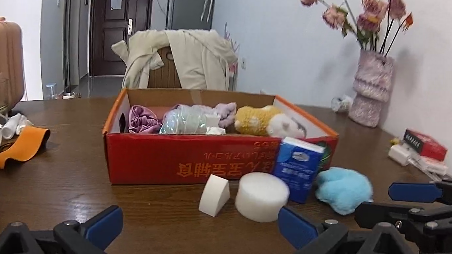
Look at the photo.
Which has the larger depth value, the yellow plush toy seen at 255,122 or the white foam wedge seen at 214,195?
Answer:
The yellow plush toy.
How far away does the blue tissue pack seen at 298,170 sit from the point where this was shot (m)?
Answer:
About 0.27 m from the camera.
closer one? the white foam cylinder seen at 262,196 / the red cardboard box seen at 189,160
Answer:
I'd say the white foam cylinder.
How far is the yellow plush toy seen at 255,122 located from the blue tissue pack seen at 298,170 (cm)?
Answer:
Roughly 17 cm.
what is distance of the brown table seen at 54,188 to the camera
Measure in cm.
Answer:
26 cm, roughly.
